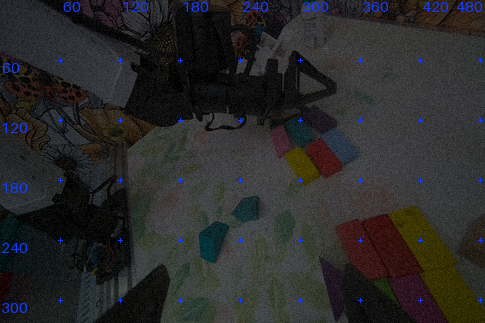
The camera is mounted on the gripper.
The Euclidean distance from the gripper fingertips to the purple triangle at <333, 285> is 5.5 inches.
